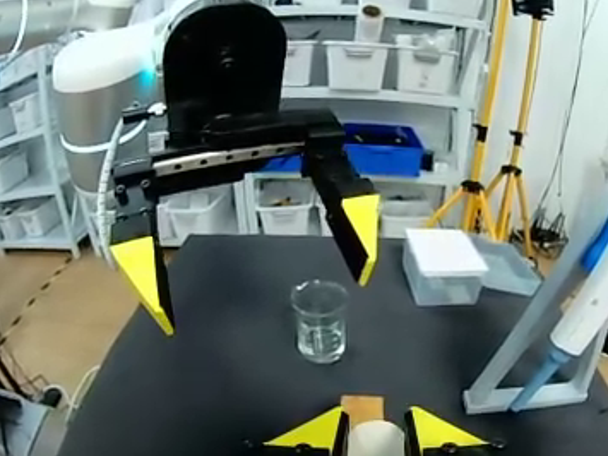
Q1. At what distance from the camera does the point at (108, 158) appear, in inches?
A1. It's 11.3 in away.

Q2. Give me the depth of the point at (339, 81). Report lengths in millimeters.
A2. I'd say 1587 mm.

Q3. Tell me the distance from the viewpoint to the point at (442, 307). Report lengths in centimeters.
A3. Estimated at 49.7 cm.

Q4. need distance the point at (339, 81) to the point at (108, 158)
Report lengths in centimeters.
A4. I get 147.3 cm.

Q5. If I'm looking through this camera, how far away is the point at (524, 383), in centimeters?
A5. Roughly 35.3 cm from the viewpoint.

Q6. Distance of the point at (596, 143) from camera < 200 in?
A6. Yes.

